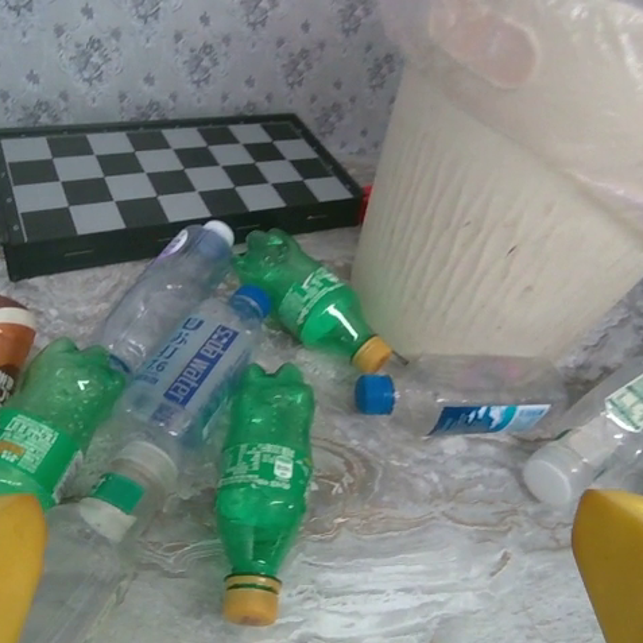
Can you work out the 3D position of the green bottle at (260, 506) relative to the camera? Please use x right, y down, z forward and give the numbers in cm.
(-2.2, 10.4, 30.1)
